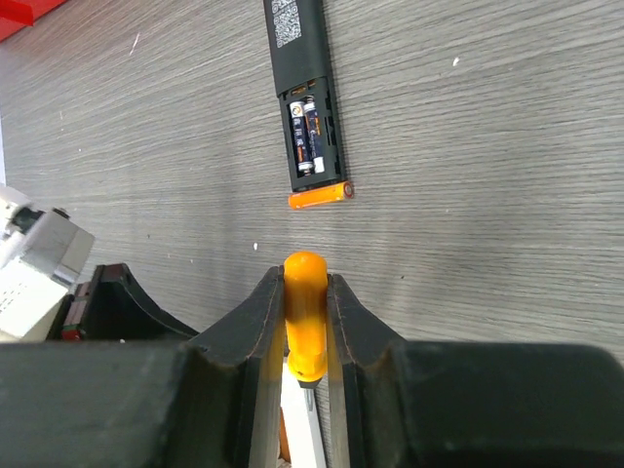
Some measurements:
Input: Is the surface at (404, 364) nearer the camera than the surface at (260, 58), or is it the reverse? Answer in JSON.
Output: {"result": "surface at (404, 364)"}
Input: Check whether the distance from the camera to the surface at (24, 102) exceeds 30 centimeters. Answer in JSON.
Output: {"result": true}
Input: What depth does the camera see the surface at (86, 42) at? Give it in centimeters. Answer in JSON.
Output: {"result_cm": 41.5}
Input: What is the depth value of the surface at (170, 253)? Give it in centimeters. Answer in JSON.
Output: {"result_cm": 34.7}
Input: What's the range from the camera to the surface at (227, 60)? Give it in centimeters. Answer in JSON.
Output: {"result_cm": 28.3}
